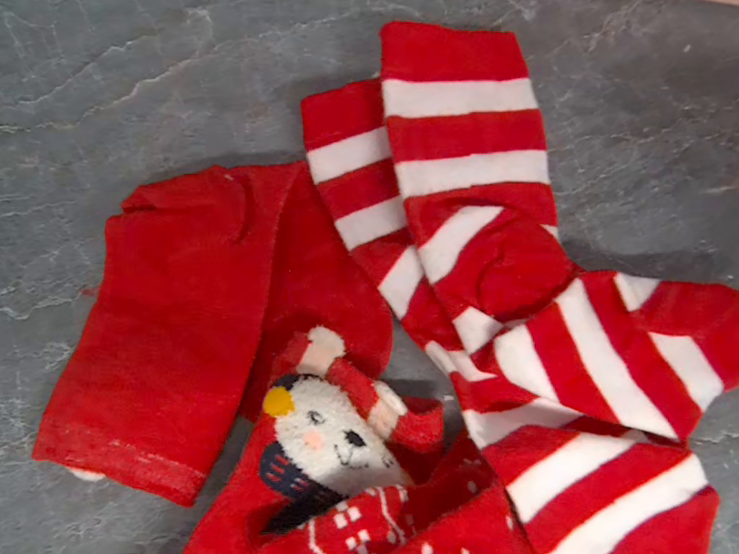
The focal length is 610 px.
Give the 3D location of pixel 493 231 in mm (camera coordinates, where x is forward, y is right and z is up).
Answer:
(260, 51, 17)

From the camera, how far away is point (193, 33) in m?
0.29

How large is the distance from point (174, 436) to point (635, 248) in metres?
0.21

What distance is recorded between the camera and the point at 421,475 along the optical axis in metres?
0.26

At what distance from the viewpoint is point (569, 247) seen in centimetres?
28.1

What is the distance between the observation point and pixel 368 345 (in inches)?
10.18

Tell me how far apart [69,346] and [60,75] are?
4.77 inches

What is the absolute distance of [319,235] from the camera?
0.878 ft

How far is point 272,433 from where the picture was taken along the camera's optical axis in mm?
219

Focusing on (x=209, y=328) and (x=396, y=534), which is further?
(x=209, y=328)

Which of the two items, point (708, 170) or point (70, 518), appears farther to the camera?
point (708, 170)

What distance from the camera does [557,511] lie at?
9.17 inches

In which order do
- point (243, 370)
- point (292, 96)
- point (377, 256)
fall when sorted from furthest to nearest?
point (292, 96)
point (377, 256)
point (243, 370)

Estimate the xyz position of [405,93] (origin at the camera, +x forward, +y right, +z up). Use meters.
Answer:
(0.257, 0.014, 0.070)

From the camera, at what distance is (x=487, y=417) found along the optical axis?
24.0 cm

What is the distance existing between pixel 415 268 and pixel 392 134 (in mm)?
52

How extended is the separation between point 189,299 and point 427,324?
99 mm

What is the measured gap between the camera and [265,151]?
282mm

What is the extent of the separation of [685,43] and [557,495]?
20.5cm

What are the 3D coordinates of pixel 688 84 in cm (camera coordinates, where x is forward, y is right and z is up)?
(29.8, 14.5, 8.2)

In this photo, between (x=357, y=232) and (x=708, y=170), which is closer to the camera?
(x=357, y=232)

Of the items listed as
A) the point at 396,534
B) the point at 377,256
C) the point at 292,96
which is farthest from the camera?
the point at 292,96

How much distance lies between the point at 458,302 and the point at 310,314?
0.06 meters
